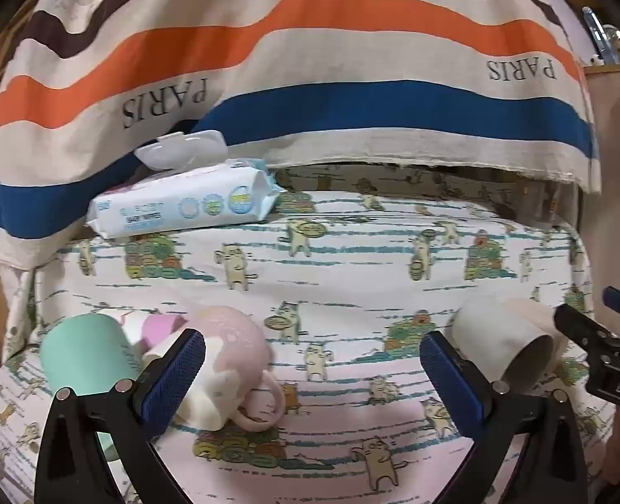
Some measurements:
Question: Give the 3D distance separating the point at [158, 333] and the spot at [297, 327].
Answer: ~5.8 inches

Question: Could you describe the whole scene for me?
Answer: Several cups and mugs lie on a light fabric printed with cartoon cats, with some on the left and at least one on the right. A pack of wipes rests further back, by a striped cloth with printed lettering. Two dark gripper fingers with blue pads reach in from the bottom.

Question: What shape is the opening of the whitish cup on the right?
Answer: Round, seen as an oval

Question: Straight-line distance, the spot at [371, 109] to the spot at [286, 445]?
Answer: ~14.0 inches

Question: Please tell me the depth of the point at [158, 333] as seen from the camera.
Answer: ~8.1 inches

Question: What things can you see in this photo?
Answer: I can see several cups and mugs, a pack of wipes, a striped cloth, a cat-patterned fabric and a pair of gripper fingers.

